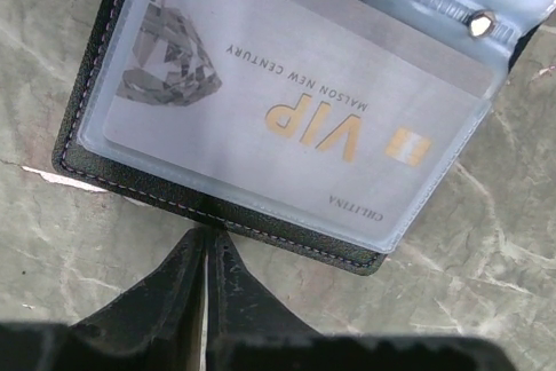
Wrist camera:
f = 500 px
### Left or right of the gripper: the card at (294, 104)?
right

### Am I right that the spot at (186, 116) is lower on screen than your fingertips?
no

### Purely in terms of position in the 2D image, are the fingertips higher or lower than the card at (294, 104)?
lower

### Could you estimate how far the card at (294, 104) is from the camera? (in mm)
approx. 121 mm

